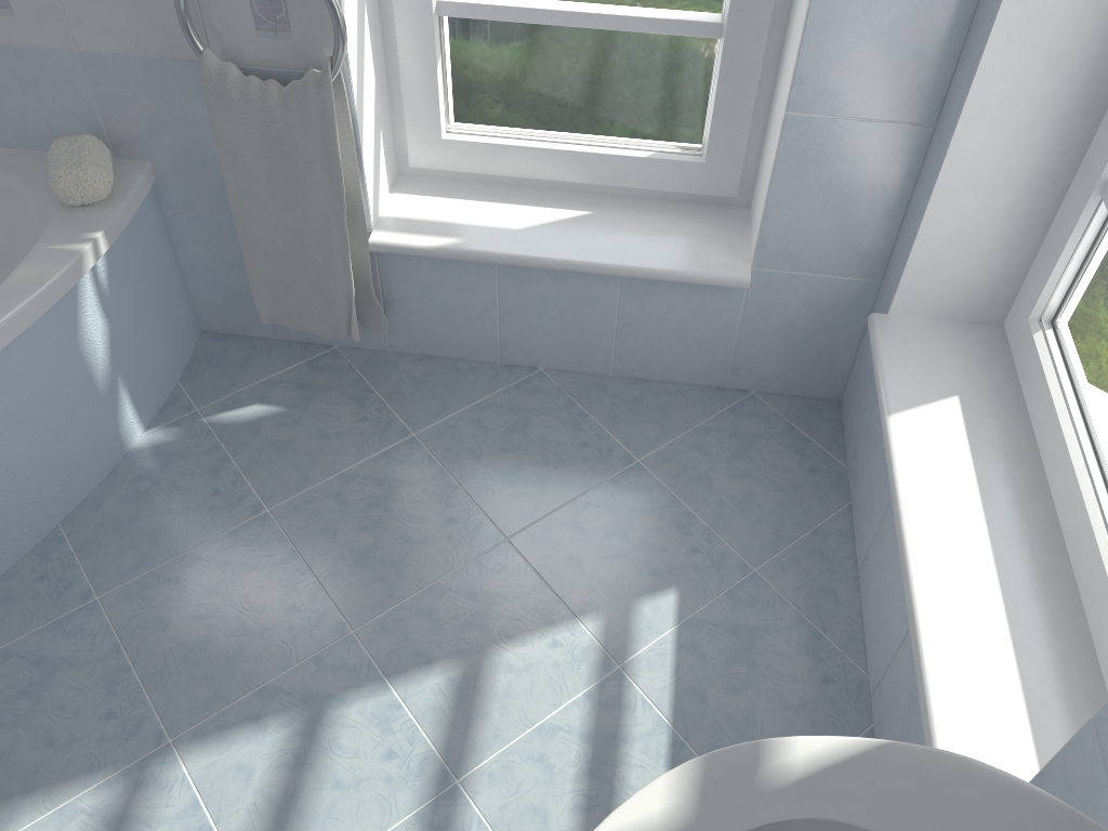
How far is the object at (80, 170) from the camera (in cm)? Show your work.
Edges: (80, 134), (80, 205)
True size ≈ 13.3 cm
Size in the image = 205 - 134 = 71 px
Focal length ≈ 960 px
Distance from the camera = focal length × true size / size in the image = 960 × 13.3 / 71 = 179.8 cm
